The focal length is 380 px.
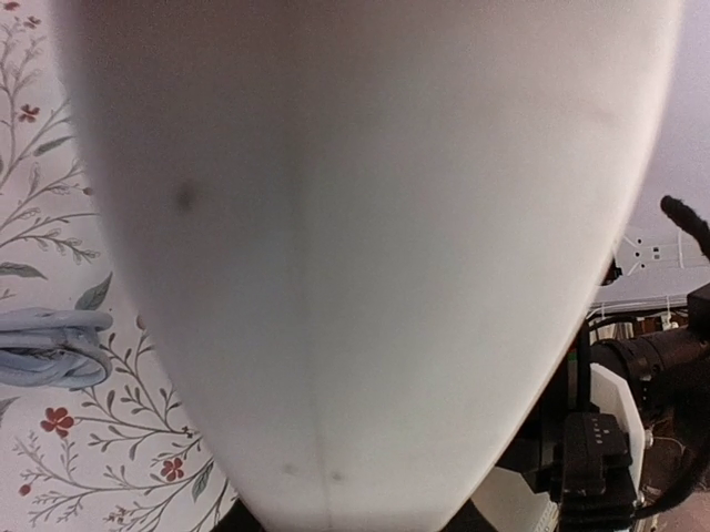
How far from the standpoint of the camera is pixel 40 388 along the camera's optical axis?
153 mm

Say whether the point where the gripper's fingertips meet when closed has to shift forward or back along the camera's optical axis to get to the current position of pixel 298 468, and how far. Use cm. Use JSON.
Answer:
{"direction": "back", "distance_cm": 4.3}

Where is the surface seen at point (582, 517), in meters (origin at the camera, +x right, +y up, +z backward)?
(0.066, -0.073, -0.077)

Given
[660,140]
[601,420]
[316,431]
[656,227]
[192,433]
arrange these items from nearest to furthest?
[316,431] → [601,420] → [192,433] → [660,140] → [656,227]

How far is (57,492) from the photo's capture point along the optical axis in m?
0.144

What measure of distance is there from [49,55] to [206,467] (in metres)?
0.292

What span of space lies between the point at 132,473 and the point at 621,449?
24.4cm

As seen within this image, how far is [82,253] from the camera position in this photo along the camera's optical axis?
182 millimetres

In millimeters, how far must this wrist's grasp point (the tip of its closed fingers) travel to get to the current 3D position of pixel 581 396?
120

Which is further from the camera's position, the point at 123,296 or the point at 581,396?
the point at 123,296

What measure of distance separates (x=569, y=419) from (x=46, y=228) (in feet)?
0.893

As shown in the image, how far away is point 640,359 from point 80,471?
12.80 inches

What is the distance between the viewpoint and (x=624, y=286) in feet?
2.215

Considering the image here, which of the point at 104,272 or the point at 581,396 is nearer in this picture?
the point at 581,396

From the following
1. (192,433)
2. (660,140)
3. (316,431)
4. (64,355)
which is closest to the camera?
(316,431)

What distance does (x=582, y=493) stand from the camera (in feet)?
0.252

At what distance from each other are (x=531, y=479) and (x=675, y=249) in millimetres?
700

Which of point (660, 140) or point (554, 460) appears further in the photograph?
point (660, 140)

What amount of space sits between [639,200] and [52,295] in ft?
2.787

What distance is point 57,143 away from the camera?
0.571 feet

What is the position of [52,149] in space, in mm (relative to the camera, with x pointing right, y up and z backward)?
(-180, 67, -172)

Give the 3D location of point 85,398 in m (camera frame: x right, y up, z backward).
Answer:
(-0.152, -0.079, -0.170)

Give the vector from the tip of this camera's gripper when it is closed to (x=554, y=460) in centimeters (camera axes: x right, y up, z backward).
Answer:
(9.6, -4.2, -5.3)

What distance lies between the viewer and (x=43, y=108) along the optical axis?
0.550 ft

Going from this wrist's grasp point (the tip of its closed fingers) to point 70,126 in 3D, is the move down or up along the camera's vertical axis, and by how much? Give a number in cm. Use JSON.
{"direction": "up", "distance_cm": 13.6}

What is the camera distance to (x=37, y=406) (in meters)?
0.149

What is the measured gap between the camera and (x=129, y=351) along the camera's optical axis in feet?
0.630
